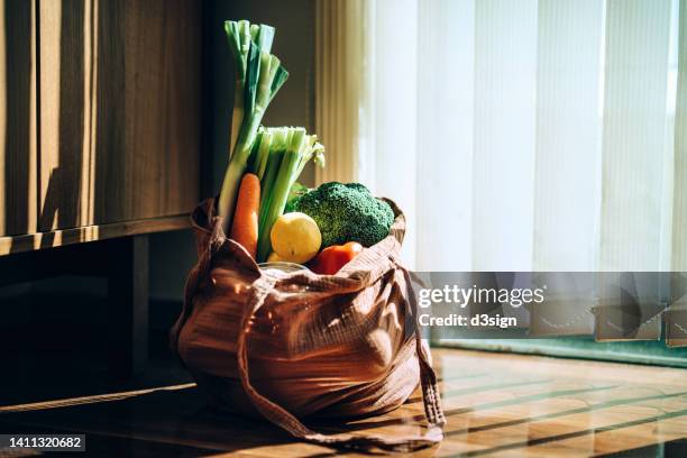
The picture puts the lemon at column 295, row 238 at a depth of five feet.
The estimated depth of the carrot at column 247, row 213 from the camera is five feet.
In this image, the depth of the tomato at column 335, row 257 is roughly five feet.
The distance between the camera and the broccoli at column 347, row 213 comes out to five feet.
Between the brown cloth bag at column 305, row 338 and the point at column 157, row 134, the one more in the foreground is the brown cloth bag at column 305, row 338.
Of the pair the point at column 49, row 122 and the point at column 568, row 158, the one farther out is the point at column 568, row 158.
The fresh vegetable at column 247, row 101 sits five feet from the camera.
The distance between the lens and the point at column 86, row 221 is five feet.
